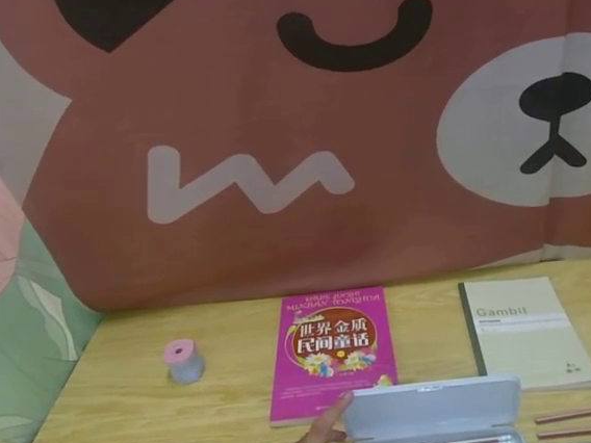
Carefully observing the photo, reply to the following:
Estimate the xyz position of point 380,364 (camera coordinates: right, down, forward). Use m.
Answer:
(0.118, 0.216, 0.684)

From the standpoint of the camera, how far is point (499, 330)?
694 mm

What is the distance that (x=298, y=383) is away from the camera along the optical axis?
2.257 feet

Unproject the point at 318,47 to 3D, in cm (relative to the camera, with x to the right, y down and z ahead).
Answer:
(2.8, -23.2, 57.3)

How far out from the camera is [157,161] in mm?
676

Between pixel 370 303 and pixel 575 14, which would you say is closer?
pixel 575 14

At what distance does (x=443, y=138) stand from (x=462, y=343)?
12.84 inches

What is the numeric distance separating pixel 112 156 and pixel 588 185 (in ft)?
2.224

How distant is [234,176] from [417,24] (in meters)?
0.328

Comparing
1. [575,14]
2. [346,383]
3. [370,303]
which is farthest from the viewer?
[370,303]

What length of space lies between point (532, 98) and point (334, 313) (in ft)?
1.485

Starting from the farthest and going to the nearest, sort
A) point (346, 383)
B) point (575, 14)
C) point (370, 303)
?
point (370, 303)
point (346, 383)
point (575, 14)

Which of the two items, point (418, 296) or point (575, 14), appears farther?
point (418, 296)

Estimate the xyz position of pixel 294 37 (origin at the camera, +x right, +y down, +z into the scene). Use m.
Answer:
(-0.001, -0.241, 0.565)

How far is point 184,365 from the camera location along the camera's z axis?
2.406 ft

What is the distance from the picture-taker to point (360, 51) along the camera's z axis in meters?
0.579

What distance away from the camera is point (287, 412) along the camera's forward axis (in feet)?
2.154

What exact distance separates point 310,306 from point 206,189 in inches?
10.43

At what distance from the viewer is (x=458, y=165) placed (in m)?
0.682

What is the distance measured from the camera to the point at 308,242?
0.773 m

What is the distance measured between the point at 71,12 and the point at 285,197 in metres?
0.355

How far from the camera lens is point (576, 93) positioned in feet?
1.984

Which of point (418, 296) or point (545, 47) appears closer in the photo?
point (545, 47)
